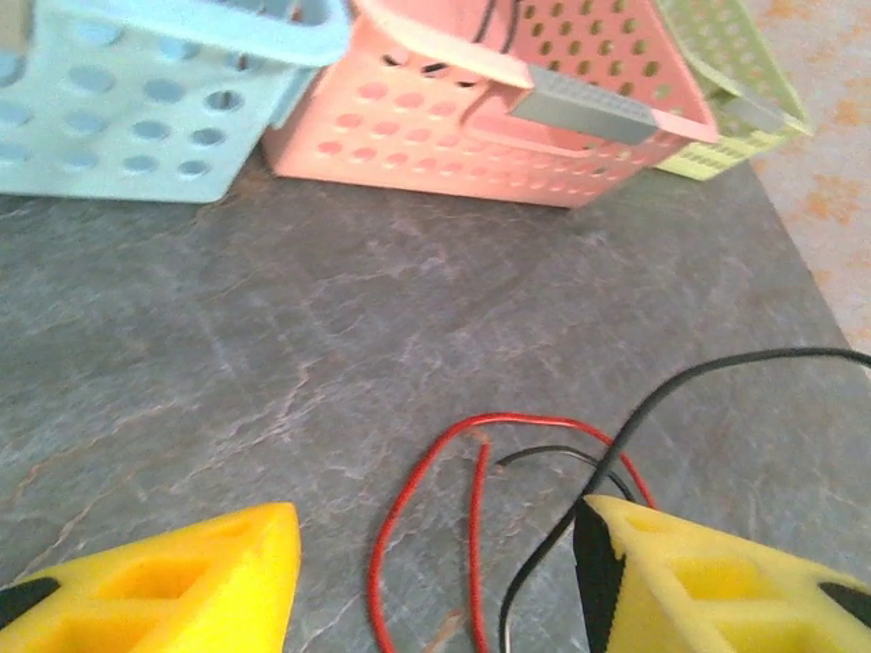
**Which is positioned closer to the gripper's fingertips, the pink basket at pixel x=591, y=98 or the green basket at pixel x=754, y=102?**
The pink basket.

**For avoiding the pale blue perforated plastic basket at pixel x=134, y=98, which lateral direction is correct for the gripper?**
Right.

**Tell me whether the pale blue perforated plastic basket at pixel x=134, y=98 has to head closer to the camera or farther from the camera to reach the green basket at pixel x=754, y=102.**
Farther.

